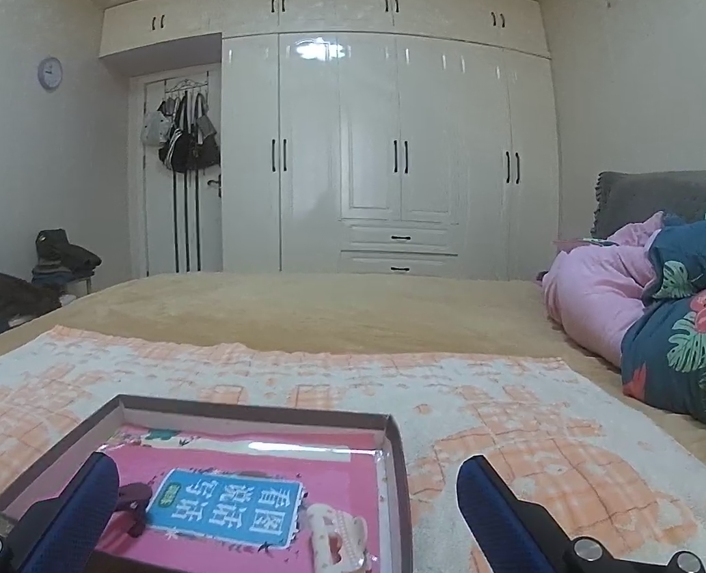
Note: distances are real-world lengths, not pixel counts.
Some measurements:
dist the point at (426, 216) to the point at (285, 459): 100.0 inches.
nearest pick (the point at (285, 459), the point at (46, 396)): The point at (285, 459).
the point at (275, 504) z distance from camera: 11.9 inches.
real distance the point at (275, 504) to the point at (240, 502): 1.1 inches.
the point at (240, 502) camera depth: 11.7 inches.
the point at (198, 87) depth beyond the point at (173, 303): 76.9 inches.
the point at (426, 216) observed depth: 108.9 inches.
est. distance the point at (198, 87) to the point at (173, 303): 106.7 inches.
